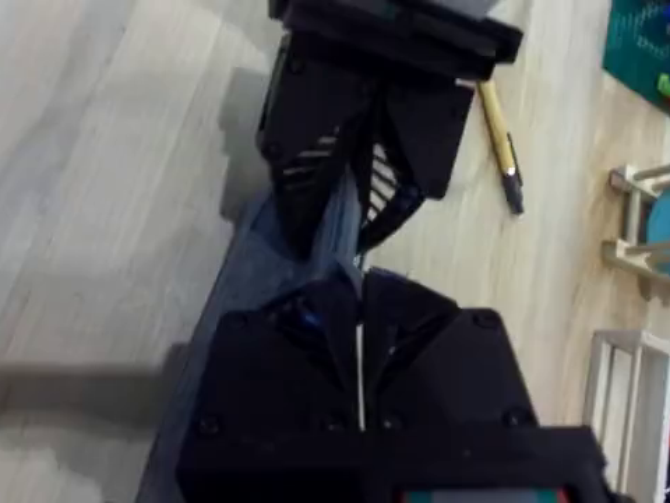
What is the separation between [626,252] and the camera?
413 mm

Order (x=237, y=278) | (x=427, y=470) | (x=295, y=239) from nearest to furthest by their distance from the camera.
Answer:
(x=427, y=470)
(x=295, y=239)
(x=237, y=278)

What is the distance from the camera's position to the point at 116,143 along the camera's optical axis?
0.282m

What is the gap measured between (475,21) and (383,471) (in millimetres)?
177

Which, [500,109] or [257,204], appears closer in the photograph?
[257,204]

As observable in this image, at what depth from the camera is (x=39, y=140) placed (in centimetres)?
26.8

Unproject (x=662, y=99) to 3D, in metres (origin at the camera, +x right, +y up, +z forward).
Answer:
(0.319, 0.148, 0.482)

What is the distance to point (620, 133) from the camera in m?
0.454

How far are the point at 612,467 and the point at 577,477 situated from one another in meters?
0.349

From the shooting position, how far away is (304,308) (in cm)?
15.1

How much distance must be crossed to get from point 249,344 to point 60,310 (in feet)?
0.553

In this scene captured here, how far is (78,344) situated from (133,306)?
3.1 cm

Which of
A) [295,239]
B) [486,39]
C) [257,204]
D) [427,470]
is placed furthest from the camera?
[257,204]

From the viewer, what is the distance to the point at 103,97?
28.3cm

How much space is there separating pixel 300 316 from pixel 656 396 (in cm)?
35.4

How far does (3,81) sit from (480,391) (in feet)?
0.905

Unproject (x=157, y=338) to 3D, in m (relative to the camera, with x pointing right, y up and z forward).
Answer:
(-0.095, -0.047, 0.277)

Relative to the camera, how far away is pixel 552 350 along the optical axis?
38.7 cm

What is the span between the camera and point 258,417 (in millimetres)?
114

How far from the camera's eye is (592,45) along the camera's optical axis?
455mm

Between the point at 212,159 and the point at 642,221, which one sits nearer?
the point at 212,159

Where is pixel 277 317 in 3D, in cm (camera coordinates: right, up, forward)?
(-1.6, -1.9, 14.8)

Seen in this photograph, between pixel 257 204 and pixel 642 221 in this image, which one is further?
pixel 642 221
